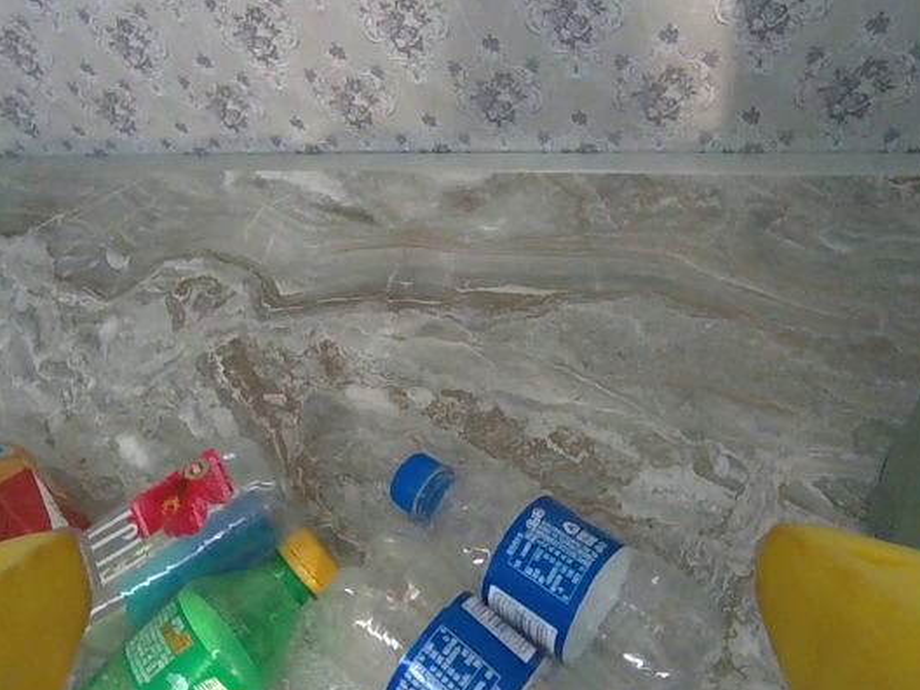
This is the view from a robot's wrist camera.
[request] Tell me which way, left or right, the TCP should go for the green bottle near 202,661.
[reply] Left
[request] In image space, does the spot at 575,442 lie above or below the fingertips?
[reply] Above
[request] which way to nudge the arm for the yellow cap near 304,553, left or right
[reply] Left
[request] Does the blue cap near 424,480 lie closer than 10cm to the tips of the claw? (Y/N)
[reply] N
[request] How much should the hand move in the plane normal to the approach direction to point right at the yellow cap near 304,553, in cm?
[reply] 5.3cm left / 16.8cm down
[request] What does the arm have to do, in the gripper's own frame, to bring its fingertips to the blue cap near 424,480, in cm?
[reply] 0.3cm right / 14.8cm down / 19.6cm forward
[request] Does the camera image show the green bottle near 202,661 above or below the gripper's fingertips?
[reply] Below
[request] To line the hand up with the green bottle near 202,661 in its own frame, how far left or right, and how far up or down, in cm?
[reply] 9.1cm left / 18.6cm down
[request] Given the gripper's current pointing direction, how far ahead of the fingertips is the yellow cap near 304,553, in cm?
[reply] 16.9cm
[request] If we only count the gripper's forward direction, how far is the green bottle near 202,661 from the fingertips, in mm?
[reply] 125mm
